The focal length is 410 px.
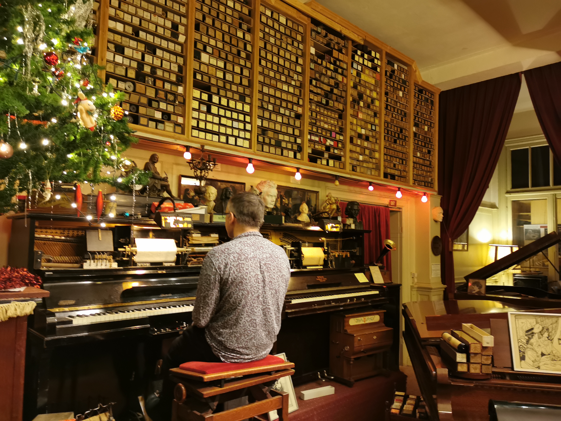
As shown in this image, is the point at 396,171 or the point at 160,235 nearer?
the point at 160,235

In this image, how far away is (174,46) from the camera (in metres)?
3.78

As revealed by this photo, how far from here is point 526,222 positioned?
907 centimetres

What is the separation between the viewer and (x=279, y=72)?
470 cm

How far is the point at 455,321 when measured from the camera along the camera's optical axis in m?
2.71

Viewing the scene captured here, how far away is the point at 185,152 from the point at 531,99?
19.1ft

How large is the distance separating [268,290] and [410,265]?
5471 mm

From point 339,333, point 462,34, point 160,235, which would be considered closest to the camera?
point 160,235

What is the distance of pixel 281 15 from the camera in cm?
476

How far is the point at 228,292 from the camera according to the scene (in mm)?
2053

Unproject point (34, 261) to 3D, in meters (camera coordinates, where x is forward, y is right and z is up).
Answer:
(2.71, -1.61, -0.33)

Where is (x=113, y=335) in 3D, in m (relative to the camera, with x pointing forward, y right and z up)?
(2.65, -1.07, -0.80)

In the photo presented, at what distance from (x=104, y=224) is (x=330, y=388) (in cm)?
264

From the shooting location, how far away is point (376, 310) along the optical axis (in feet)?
15.8

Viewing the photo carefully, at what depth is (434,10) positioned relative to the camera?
17.4ft

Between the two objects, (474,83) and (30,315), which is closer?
(30,315)

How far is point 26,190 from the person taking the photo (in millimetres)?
2311

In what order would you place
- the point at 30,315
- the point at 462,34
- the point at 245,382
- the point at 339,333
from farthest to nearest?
the point at 462,34 → the point at 339,333 → the point at 30,315 → the point at 245,382

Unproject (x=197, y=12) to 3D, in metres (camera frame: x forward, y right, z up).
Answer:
(3.95, -0.79, 1.88)

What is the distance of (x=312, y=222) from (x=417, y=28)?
3130 mm

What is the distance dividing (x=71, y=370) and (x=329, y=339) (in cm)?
266

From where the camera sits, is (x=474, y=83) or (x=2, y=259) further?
(x=474, y=83)

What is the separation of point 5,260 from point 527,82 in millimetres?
7100
